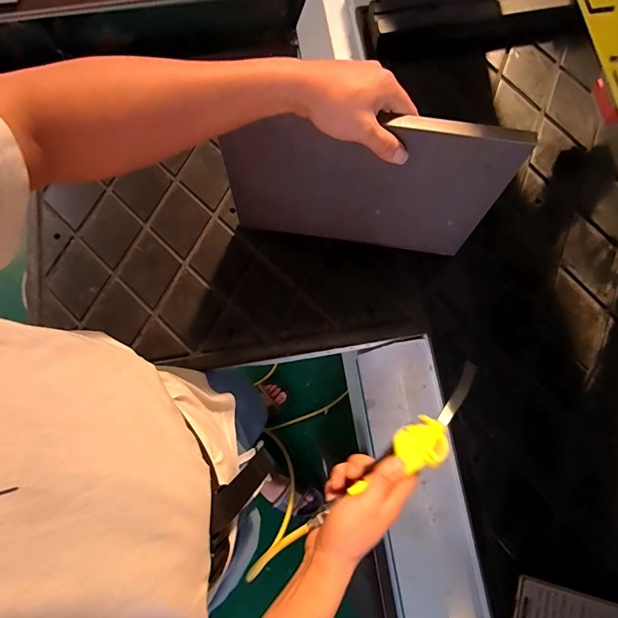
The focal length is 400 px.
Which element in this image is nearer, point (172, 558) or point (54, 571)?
point (54, 571)

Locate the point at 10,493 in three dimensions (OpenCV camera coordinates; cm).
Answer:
(-14.6, 9.0, 19.5)

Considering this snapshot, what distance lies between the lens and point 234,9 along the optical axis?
157.0 centimetres

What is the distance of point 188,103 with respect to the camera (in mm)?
336

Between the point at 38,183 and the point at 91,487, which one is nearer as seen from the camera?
the point at 91,487

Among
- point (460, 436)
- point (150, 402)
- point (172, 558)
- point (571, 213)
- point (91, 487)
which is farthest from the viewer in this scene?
point (571, 213)

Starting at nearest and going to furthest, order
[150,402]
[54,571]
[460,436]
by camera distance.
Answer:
[54,571] < [150,402] < [460,436]

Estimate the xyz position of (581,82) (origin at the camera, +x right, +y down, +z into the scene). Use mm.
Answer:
(469, -390, 688)

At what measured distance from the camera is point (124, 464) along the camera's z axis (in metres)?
0.280

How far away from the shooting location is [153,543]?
0.281m

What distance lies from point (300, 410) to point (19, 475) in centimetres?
128.4

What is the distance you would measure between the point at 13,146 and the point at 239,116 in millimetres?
186

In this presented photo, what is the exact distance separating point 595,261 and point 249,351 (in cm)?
56.7

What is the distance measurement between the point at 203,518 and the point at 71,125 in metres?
0.359

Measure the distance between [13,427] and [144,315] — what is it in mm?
428

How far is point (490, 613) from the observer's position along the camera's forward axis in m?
0.544

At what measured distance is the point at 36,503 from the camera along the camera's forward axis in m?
0.206

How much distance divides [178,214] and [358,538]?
542 mm

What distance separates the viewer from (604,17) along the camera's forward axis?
0.439 m

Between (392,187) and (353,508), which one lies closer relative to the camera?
(353,508)

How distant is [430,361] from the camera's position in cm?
63.6

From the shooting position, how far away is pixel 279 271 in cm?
64.1

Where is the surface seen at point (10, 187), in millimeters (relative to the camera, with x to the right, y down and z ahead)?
(-203, -82, 271)
